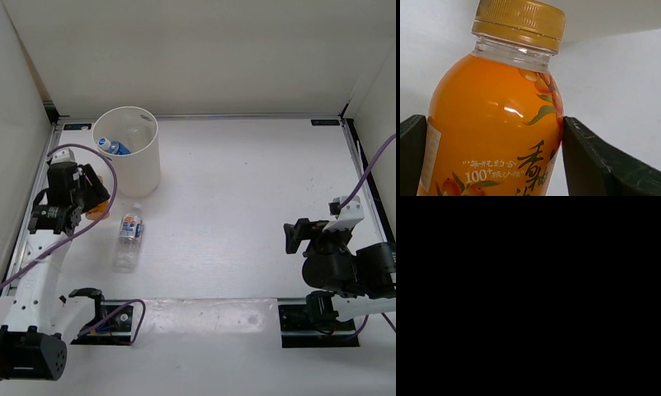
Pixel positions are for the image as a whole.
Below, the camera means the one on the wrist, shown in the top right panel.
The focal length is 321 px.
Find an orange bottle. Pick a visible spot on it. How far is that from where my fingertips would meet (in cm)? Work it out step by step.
Where the fingertips would meet: at (493, 124), depth: about 14.9 cm
Orange bottle: at (495, 110), depth: about 12.0 cm
Ahead = object depth - fingertip depth = 12.0 - 14.9 = -2.9 cm
Right of the fingertips: about 0.2 cm
Down from the fingertips: about -0.8 cm
Distance = sqrt(ahead^2 + right^2 + down^2) = sqrt((-2.9)^2 + 0.2^2 + (-0.8)^2) = 3.0 cm
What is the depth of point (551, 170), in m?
0.141
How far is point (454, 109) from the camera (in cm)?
12.5
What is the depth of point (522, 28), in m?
0.126
